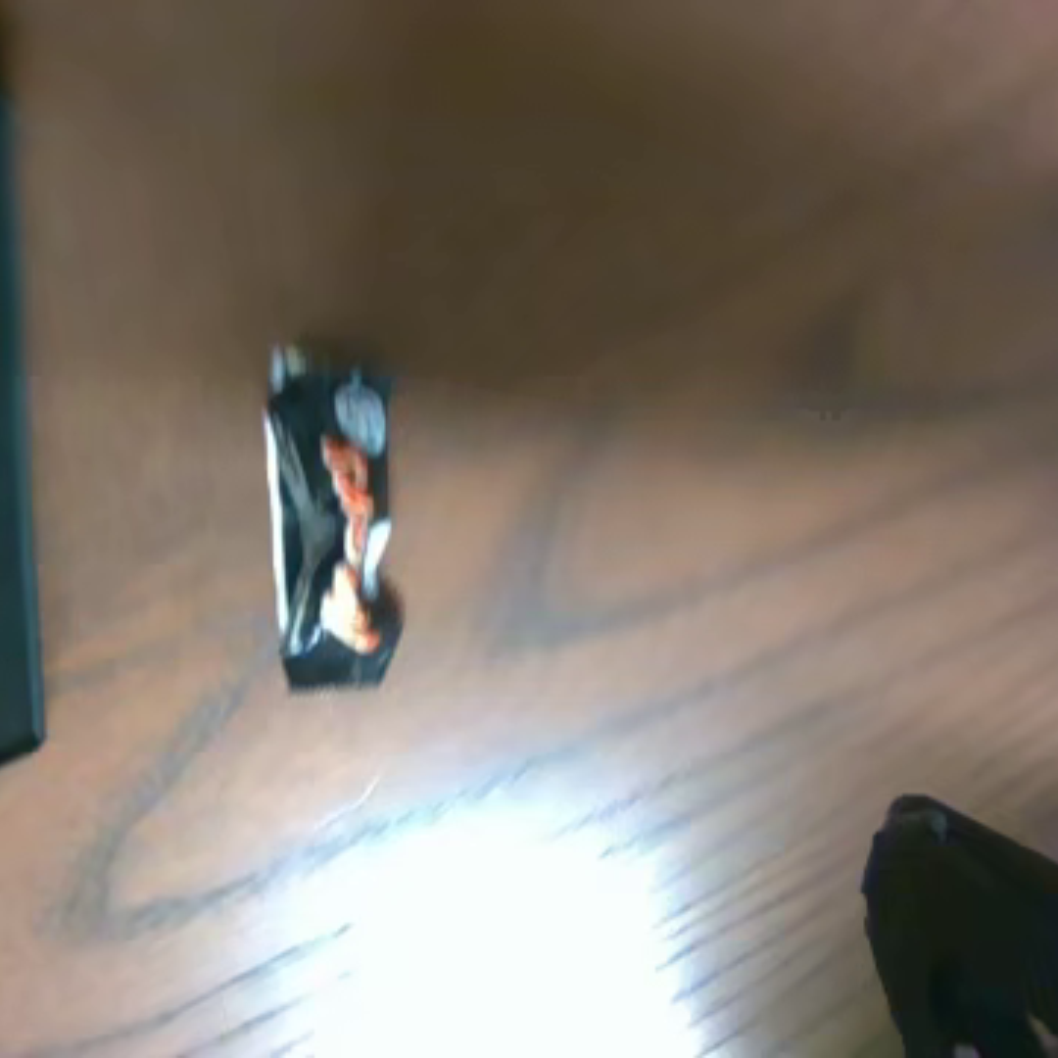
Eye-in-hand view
- Which way does the small dark candy wrapper need to move, left or right, to be horizontally centred in the photo?
= right
- is the small dark candy wrapper less than 60 mm across
Reply YES or NO.
= YES
